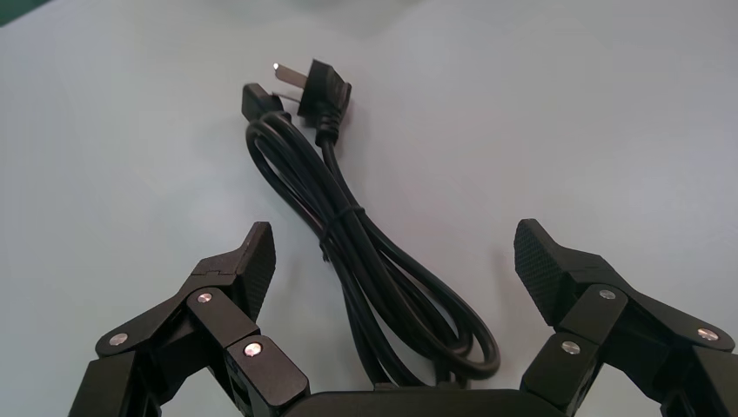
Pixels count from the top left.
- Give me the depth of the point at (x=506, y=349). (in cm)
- Depth: 17.1 cm.
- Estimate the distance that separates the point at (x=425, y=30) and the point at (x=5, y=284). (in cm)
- I'd say 31.8 cm.
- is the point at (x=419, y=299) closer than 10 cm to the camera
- No.
